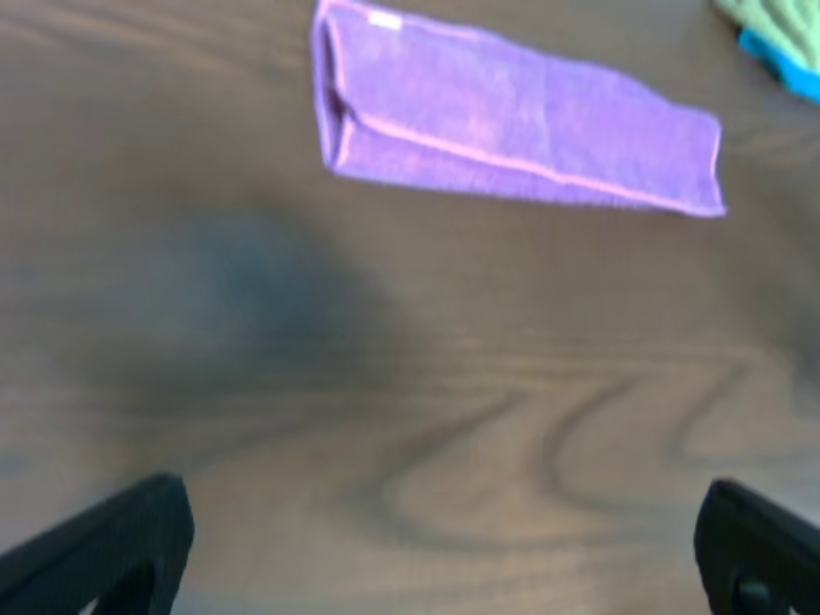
Decreasing the gripper's distance from the white label at column 393, row 24 requires a lateral move to the left.
The gripper backs away from the lilac cloth at column 458, row 113 by moving to the left.
